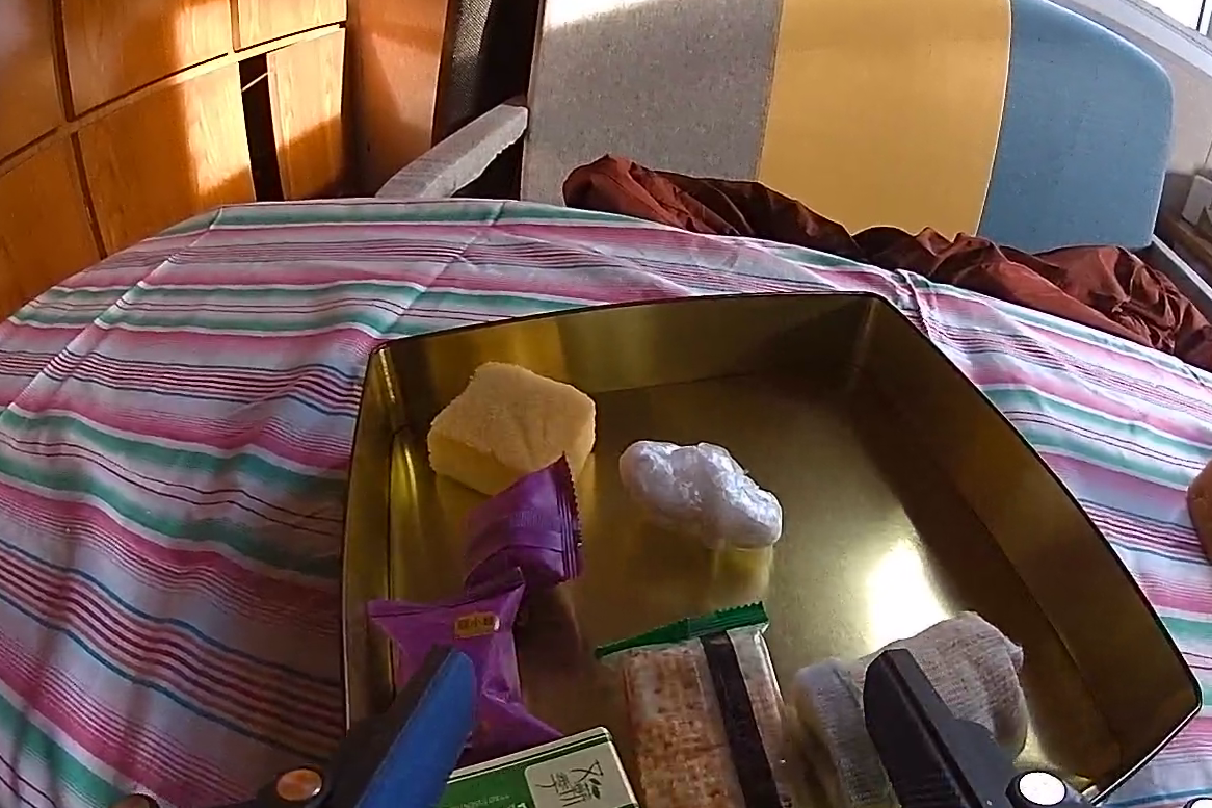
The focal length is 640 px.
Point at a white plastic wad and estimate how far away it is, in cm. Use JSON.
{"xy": [699, 490], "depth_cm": 24.8}
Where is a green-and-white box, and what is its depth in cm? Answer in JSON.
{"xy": [537, 807], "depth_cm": 15.6}
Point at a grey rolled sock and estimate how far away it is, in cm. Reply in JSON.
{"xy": [973, 671], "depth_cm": 17.6}
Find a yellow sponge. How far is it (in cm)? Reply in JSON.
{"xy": [511, 422], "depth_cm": 26.8}
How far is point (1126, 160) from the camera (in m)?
0.81
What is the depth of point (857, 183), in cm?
91.2
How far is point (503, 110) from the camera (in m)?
0.88
